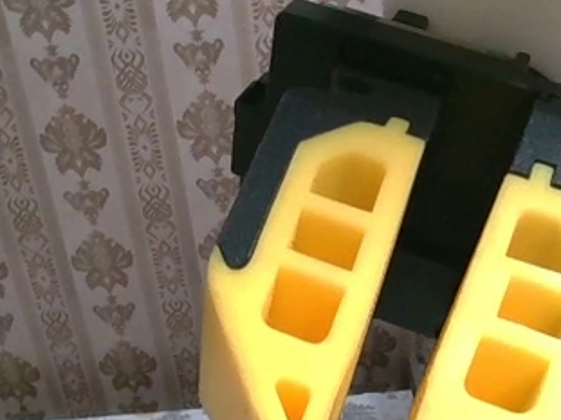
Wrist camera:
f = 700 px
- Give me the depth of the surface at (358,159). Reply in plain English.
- About 121 millimeters.
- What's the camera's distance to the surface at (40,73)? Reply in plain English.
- 715 millimeters or so.
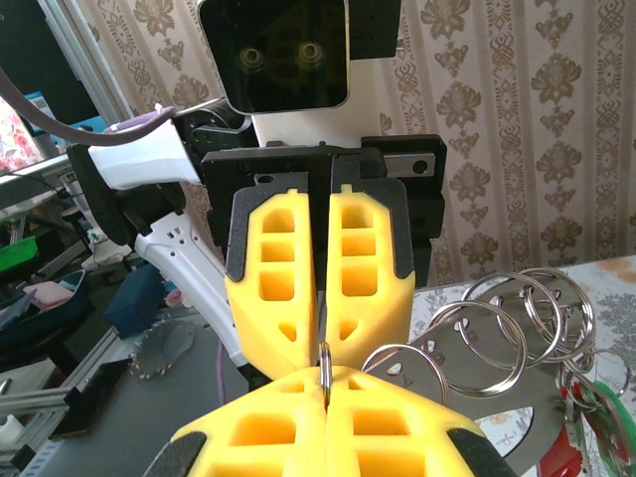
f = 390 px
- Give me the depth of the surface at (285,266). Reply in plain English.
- About 119 millimeters.
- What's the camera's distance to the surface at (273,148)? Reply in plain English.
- 154 millimeters or so.
